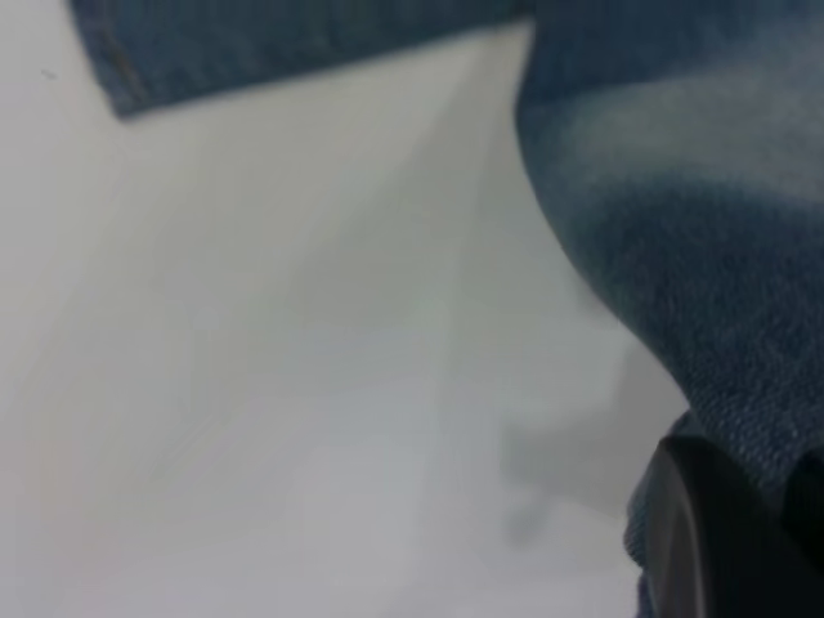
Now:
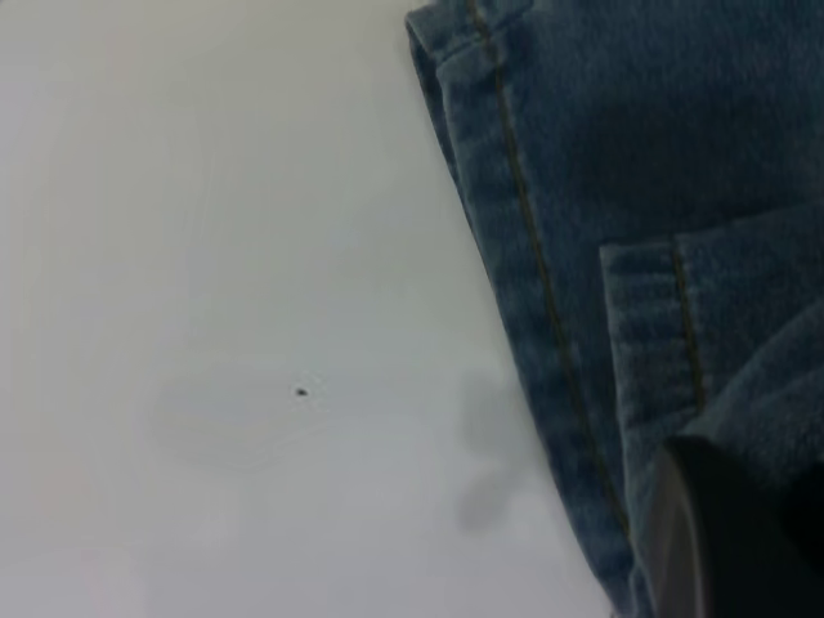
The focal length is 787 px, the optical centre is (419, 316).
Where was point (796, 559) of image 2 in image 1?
on the gripper
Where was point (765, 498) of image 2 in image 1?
on the gripper
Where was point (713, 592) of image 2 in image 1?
on the gripper
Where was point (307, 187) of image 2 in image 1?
out of view
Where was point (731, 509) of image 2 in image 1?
on the gripper
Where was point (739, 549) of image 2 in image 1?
on the gripper
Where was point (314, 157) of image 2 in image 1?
out of view
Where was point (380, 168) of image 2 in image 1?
out of view
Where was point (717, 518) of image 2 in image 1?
on the gripper
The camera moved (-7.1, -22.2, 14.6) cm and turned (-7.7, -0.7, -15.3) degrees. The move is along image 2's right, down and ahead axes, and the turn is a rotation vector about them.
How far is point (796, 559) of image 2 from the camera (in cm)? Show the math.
In image 1: it moves with the camera, so can't triangulate
Estimated depth ~ 9.6 cm
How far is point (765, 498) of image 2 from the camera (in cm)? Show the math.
In image 1: it moves with the camera, so can't triangulate
Estimated depth ~ 10.7 cm
